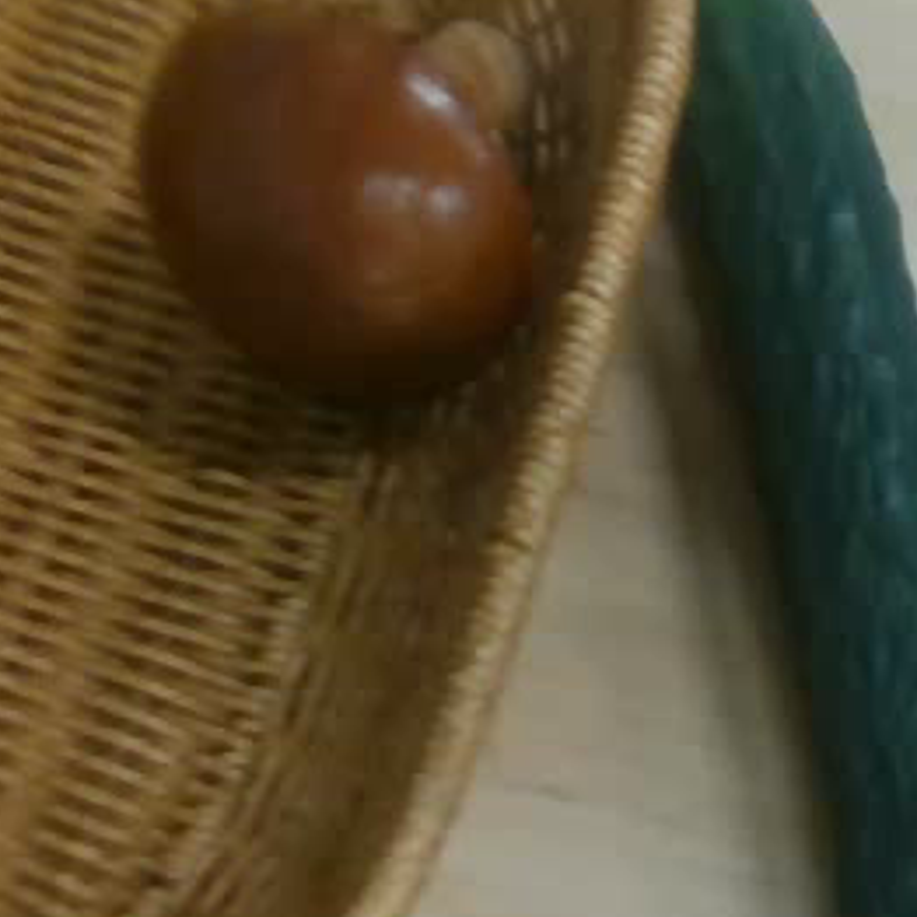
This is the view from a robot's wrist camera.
Question: Measure the brown mushroom at <337, 201> to the cucumber at <789, 215>, straight line.
Answer: Around 3.4 inches

Question: Grasp planning: width of the brown mushroom at <337, 201>?
Answer: Around 2.7 inches

Question: the depth at the cucumber at <789, 215>?
Answer: Around 15.5 inches

